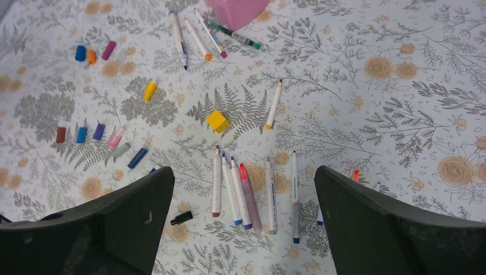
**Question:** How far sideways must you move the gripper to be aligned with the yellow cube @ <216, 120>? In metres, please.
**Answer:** 0.045 metres left or so.

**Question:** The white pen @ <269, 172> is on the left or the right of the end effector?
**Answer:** That's right.

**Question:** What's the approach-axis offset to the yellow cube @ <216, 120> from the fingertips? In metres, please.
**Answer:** I'd say 0.196 metres.

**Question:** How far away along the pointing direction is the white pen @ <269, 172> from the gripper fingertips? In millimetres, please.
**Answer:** Something like 121 millimetres.

